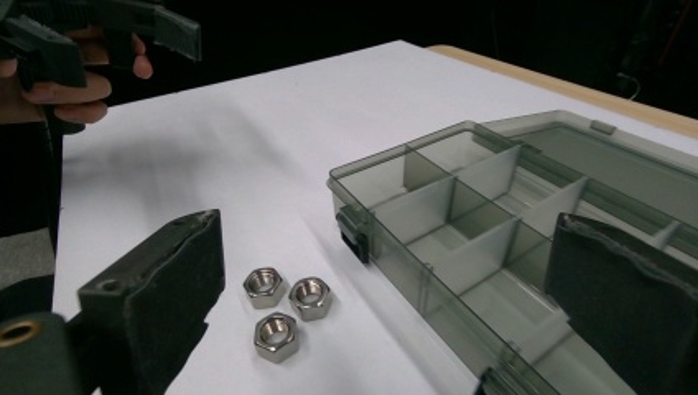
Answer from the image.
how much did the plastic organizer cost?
can't tell from the photo
What's the depth to the point at <530, 150>, in inches? No need to be exact.
10 inches
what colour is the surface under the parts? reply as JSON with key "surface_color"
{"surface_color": "white"}
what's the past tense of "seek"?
sought
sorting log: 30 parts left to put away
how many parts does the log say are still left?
The log says 30 parts are left to put away.
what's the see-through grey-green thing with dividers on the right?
a compartment storage box
From where this photo was taken, how far away is the box near <461, 223>, in inches? No need to be exact.
9 inches
